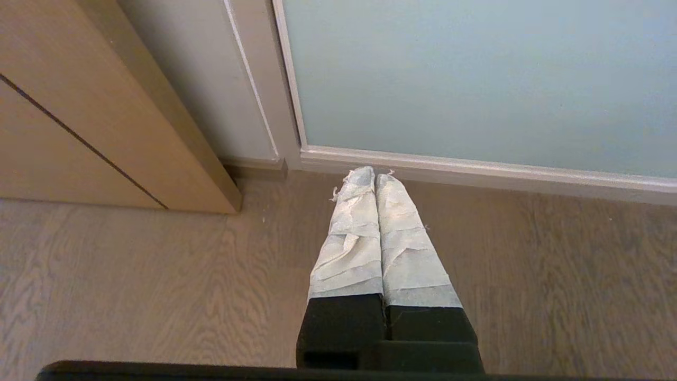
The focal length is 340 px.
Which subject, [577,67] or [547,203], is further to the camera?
[547,203]

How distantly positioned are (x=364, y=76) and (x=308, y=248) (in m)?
0.383

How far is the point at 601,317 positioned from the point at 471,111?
0.506 m

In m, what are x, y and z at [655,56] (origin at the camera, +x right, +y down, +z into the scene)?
(0.422, -0.181, 0.452)

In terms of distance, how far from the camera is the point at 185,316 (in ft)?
2.261

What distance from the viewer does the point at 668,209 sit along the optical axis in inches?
31.01

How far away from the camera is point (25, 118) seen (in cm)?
46.2

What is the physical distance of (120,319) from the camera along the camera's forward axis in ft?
2.256

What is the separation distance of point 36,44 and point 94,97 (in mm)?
76

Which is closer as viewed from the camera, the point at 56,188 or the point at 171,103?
the point at 171,103

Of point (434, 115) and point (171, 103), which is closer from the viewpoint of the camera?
point (171, 103)

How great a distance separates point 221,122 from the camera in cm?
64.0

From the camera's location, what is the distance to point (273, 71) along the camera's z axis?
20.62 inches

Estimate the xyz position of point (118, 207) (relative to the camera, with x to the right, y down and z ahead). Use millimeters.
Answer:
(-506, 34, 790)

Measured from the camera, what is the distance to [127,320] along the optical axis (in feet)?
2.252

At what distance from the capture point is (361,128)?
67.8 centimetres

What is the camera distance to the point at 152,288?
2.340ft

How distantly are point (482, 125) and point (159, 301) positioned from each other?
72.5 cm

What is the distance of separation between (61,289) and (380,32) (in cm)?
80.3

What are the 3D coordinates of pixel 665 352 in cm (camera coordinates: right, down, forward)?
(64.0, 31.0, 66.1)

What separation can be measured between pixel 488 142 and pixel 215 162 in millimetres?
521
